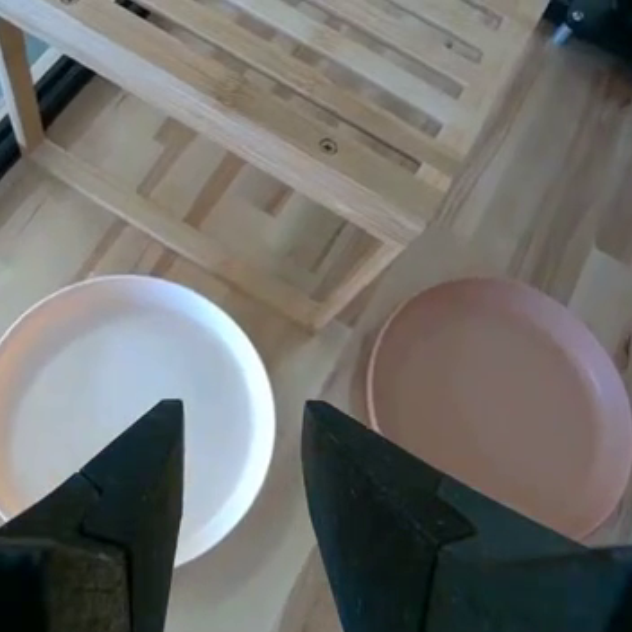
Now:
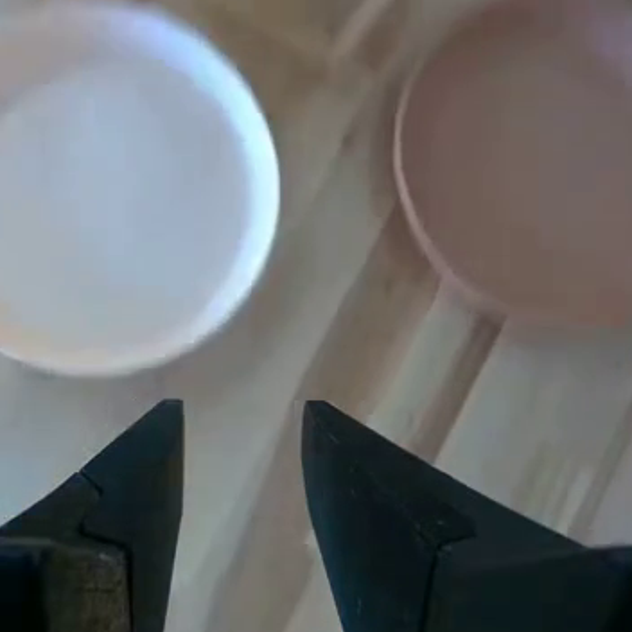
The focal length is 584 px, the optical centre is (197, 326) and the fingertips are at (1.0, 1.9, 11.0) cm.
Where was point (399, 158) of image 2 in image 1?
[371, 392]
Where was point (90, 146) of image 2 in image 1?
[124, 374]
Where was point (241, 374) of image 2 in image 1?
[247, 571]
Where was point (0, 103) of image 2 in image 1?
[61, 341]
